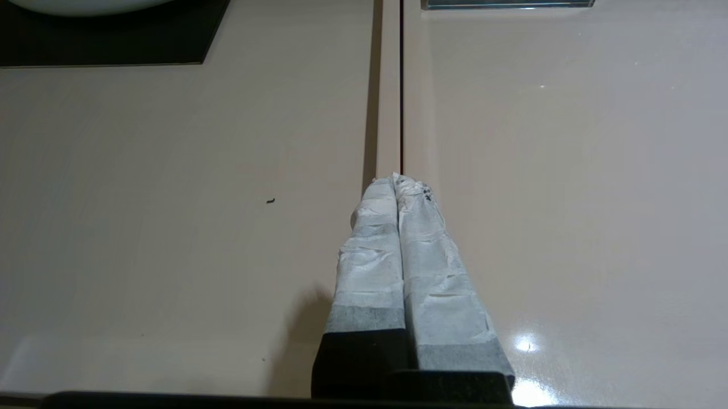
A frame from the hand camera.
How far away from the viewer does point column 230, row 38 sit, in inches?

About 12.7 inches.

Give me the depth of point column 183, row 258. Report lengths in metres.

About 0.213 metres.

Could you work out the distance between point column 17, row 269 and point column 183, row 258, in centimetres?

About 10.2 centimetres.

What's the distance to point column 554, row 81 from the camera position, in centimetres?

About 26.9 centimetres.

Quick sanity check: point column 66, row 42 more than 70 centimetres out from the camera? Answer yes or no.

No.

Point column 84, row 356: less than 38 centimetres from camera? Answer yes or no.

Yes.

